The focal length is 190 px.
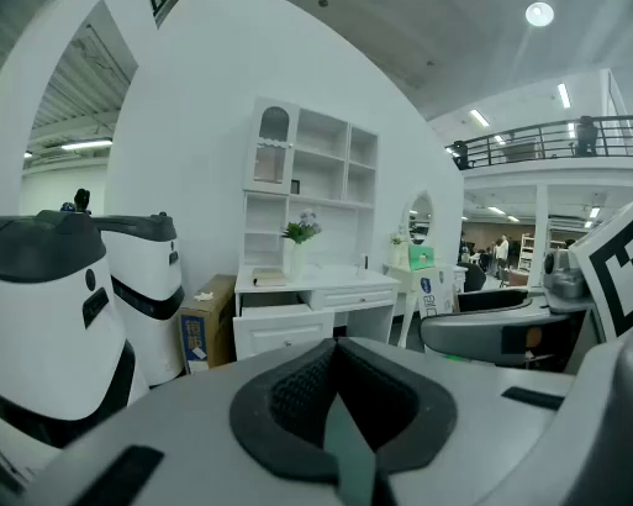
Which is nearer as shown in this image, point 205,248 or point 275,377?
point 275,377

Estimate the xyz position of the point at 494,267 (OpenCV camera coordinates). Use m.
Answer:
(4.730, 0.400, 3.762)

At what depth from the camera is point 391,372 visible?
67mm

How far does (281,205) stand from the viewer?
137.3 cm

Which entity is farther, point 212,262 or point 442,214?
point 442,214

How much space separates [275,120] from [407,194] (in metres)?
1.536

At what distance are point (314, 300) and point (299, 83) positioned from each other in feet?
5.707

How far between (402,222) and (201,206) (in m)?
1.911

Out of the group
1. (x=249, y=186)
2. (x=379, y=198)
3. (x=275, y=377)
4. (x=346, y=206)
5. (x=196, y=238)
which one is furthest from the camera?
(x=379, y=198)

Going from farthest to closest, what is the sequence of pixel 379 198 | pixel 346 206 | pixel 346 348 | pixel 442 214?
pixel 442 214 > pixel 379 198 > pixel 346 206 > pixel 346 348

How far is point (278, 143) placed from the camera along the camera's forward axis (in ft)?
3.613

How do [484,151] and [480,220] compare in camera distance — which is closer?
[484,151]

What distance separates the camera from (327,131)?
1.394 metres

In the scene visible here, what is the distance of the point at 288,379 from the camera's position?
6.8 centimetres

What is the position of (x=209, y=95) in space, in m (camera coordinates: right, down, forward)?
(-0.851, -1.206, 1.081)

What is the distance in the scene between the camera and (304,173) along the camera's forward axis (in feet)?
4.759

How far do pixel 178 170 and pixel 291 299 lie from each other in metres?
1.228

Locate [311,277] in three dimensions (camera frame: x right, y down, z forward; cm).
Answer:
(-3.2, 15.1, 116.4)

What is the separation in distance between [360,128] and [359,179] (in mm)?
446

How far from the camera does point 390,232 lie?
1857mm

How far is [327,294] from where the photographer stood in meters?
1.011

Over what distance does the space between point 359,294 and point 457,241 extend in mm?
2344

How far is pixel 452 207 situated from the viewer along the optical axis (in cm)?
225.2
